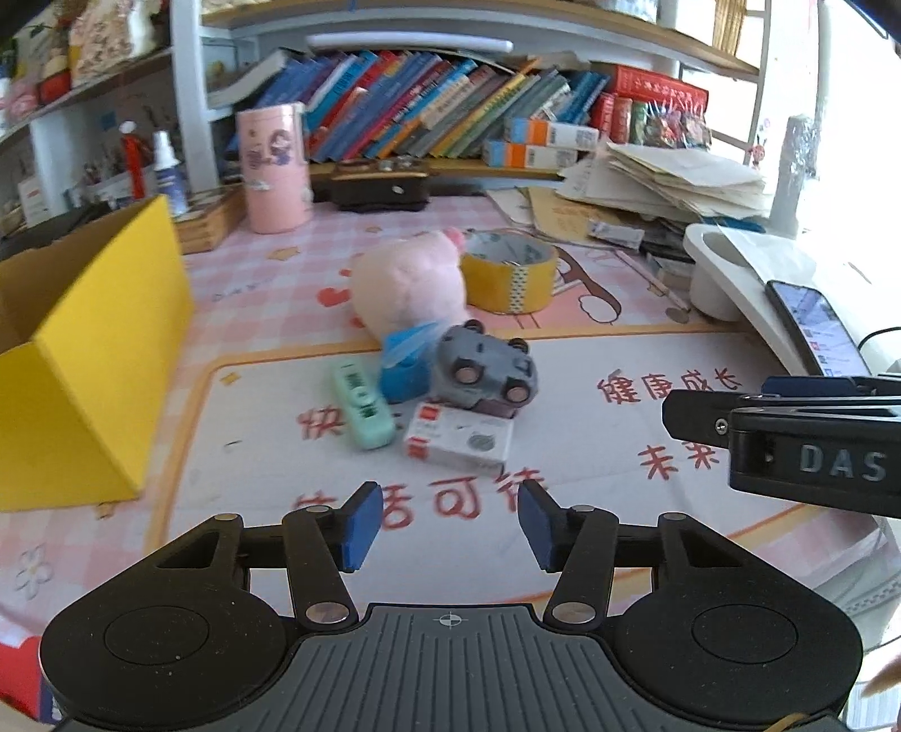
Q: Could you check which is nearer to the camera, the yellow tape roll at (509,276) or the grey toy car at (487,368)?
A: The grey toy car
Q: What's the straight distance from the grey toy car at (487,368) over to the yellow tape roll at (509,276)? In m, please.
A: About 0.123 metres
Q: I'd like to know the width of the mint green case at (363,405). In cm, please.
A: About 2.5 centimetres
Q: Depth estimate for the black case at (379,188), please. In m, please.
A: About 0.493 metres
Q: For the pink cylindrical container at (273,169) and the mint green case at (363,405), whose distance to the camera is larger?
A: The pink cylindrical container
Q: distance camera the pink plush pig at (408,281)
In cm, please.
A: About 24.7 centimetres
